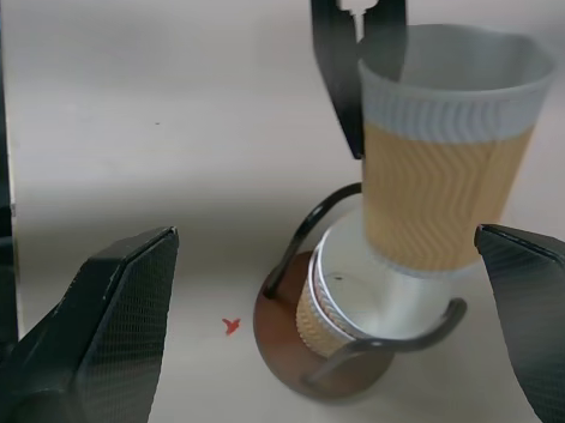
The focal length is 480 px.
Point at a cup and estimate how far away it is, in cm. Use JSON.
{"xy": [448, 126], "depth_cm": 15.0}
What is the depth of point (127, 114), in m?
0.383
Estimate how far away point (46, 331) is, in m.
0.063
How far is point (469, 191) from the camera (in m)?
0.167
